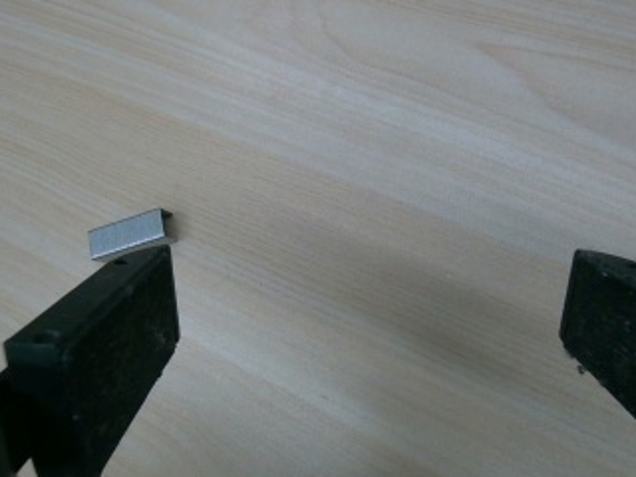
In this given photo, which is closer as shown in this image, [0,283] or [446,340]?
[446,340]

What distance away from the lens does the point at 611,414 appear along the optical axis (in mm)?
133

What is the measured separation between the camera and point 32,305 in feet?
0.633

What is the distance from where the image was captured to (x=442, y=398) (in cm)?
14.6

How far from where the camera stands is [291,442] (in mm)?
156

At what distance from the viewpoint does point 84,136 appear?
20.3 centimetres

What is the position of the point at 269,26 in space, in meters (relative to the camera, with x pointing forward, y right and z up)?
(0.190, -0.021, 0.093)

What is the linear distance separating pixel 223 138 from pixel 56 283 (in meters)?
0.098

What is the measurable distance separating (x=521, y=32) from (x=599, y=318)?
126 millimetres

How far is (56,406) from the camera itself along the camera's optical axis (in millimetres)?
60

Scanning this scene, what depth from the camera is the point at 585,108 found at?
0.497 feet

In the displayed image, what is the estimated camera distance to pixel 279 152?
0.177 meters

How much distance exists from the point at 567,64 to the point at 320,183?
0.101 meters

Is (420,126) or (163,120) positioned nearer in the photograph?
(420,126)

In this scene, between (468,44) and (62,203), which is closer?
(468,44)

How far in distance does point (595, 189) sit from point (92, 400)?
0.158 meters

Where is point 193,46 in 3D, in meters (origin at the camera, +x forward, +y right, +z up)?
(0.198, -0.057, 0.088)

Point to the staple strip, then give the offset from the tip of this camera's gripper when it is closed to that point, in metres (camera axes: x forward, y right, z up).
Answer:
[132,235], offset (0.061, -0.086, 0.008)
